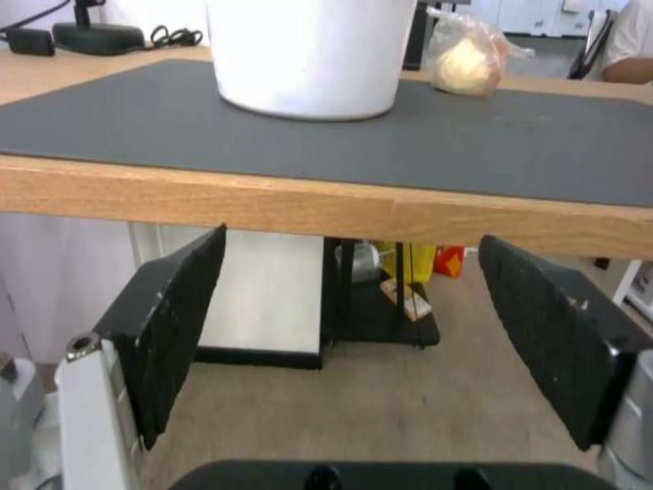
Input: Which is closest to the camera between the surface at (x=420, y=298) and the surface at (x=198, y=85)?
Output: surface at (x=198, y=85)
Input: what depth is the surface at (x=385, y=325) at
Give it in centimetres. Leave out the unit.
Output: 122.3
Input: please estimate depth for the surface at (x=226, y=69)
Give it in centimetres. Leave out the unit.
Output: 30.0
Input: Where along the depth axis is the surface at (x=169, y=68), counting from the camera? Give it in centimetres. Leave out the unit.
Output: 47.7
